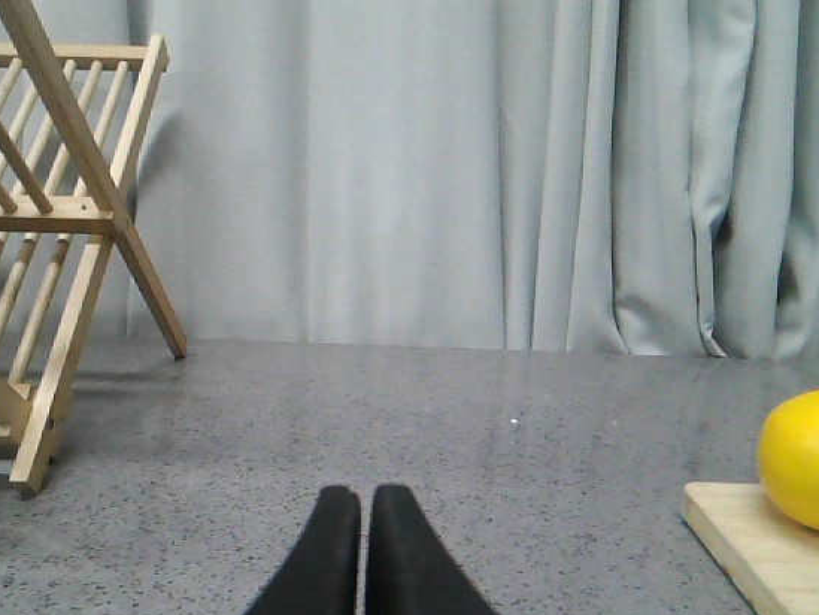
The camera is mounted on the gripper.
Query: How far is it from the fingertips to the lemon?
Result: 0.278 meters away.
